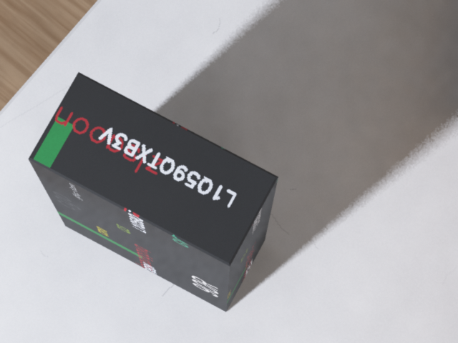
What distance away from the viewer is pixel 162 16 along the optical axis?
743 mm

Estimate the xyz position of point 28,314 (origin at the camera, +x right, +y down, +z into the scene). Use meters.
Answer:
(-0.093, 0.067, 0.713)

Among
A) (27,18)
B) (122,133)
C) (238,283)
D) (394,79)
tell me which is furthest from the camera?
(27,18)

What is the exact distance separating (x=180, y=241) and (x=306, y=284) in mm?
158

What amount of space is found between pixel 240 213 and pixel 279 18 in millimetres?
196

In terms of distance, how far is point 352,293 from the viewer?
2.351ft

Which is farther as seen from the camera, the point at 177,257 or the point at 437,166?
the point at 437,166

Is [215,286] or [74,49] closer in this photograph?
[215,286]

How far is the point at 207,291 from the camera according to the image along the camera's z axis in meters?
0.676

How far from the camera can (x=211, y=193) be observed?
572 millimetres

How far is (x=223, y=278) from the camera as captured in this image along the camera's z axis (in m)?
0.607

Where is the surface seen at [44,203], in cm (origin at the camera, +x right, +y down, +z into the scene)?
(-8.7, 1.5, 72.4)

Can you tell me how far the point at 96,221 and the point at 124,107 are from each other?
0.267 feet

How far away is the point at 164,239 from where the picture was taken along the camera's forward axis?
58.9cm

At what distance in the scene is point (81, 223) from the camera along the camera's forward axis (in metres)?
0.678

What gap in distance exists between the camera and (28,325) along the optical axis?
712mm

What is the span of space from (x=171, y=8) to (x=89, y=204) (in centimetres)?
16.7
